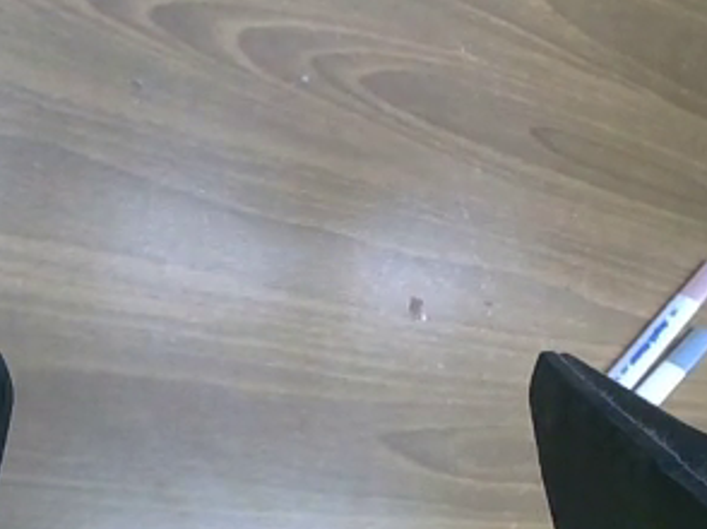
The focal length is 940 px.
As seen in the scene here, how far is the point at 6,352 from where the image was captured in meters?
0.32

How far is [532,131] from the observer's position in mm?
440

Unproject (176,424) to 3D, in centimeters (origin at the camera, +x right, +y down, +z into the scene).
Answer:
(-6.6, 6.0, 34.9)

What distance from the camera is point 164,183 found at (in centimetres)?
34.4

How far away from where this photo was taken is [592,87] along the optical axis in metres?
0.46

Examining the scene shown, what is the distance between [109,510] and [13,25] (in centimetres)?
17.4

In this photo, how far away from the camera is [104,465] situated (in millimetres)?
335

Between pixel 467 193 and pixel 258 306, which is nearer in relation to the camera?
pixel 258 306

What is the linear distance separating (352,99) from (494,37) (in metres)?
0.08

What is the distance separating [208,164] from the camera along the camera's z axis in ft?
1.16

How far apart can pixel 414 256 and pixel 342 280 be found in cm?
3.8

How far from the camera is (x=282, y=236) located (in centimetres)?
37.1

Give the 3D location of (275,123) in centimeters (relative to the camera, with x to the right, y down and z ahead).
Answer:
(-3.1, -5.5, 36.8)

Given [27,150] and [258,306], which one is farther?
[258,306]

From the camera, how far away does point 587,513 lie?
4.90 inches

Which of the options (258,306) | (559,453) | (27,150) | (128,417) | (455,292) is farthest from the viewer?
(455,292)

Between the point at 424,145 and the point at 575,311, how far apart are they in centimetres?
11.8

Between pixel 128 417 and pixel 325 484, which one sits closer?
pixel 128 417

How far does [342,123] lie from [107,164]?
3.97 inches

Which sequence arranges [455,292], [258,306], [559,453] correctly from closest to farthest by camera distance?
[559,453]
[258,306]
[455,292]

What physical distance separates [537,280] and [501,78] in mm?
95

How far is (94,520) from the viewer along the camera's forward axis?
0.33 m

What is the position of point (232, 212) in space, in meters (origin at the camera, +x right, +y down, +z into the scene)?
(-0.047, -0.020, 0.359)
